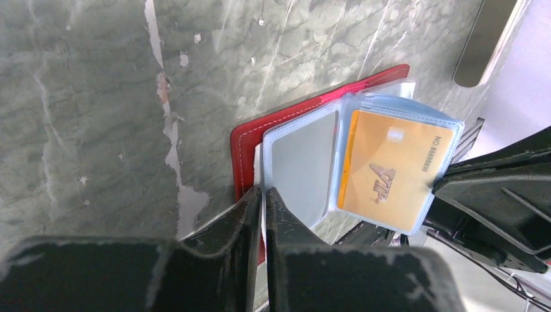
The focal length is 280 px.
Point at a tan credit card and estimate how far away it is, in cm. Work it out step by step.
Position in the image: (396, 147)
Opposite edges: (344, 163), (432, 181)
Span in the image = sqrt((432 - 344)**2 + (181 - 163)**2) = 90 px
Physical span ~ 5.4 cm
Distance from the camera = focal length * physical span / span in the image = 280 * 5.4 / 90 = 16.8 cm
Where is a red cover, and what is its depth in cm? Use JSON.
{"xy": [247, 133], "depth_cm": 13.1}
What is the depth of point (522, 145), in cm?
16.1
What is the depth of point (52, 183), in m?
0.09
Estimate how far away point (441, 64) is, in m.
0.27
